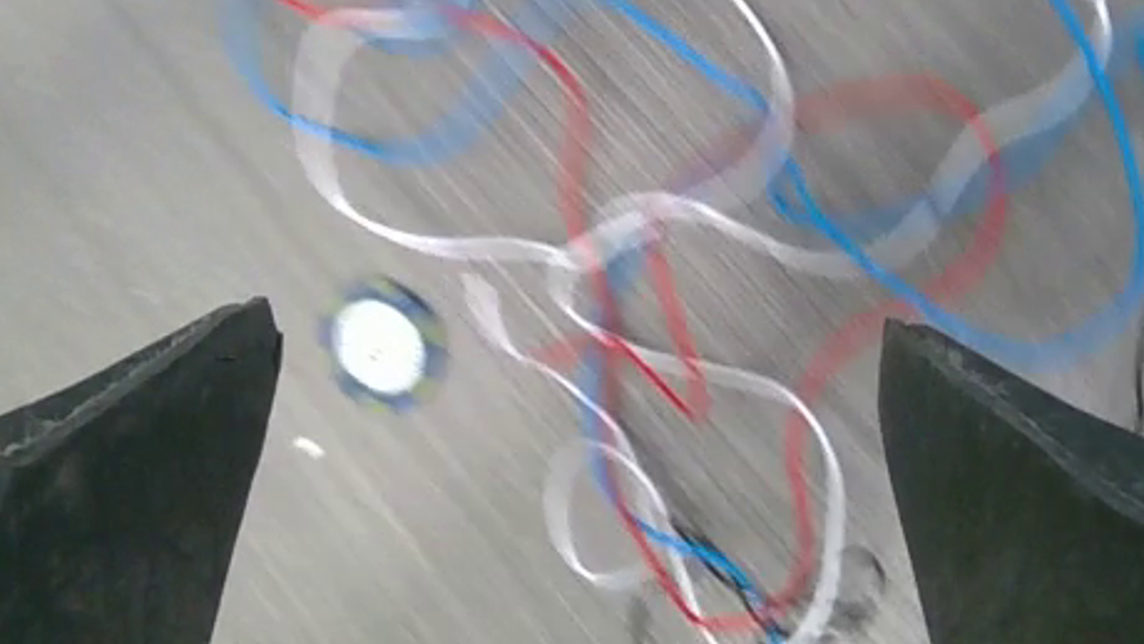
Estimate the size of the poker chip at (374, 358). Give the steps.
True size ≈ 4.0 cm
Endpoints: (346, 393), (422, 301)
Size in pixels = √((422 - 346)² + (393 - 301)²) = 119 px
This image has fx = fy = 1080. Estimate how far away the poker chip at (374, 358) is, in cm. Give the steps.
Distance from the camera = focal length × true size / size in pixels = 1080 × 4.0 / 119 = 36.3 cm
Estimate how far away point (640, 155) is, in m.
0.316
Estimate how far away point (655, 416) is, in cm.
31.6
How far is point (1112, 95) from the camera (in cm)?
27.5
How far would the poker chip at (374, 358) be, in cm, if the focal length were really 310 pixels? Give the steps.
Distance from the camera = focal length × true size / size in pixels = 310 × 4.0 / 119 = 10.4 cm
